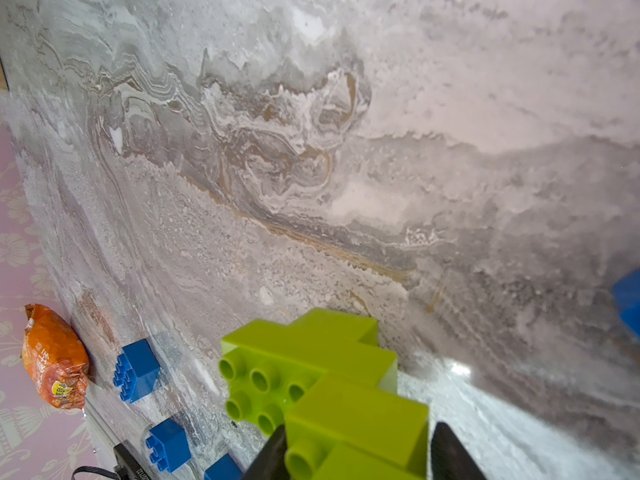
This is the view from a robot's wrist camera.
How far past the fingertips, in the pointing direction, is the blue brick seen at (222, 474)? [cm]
Around 7.9 centimetres forward.
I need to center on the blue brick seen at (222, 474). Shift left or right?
It's left for the blue brick seen at (222, 474).
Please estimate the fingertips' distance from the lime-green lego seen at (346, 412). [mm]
Approximately 19 millimetres.
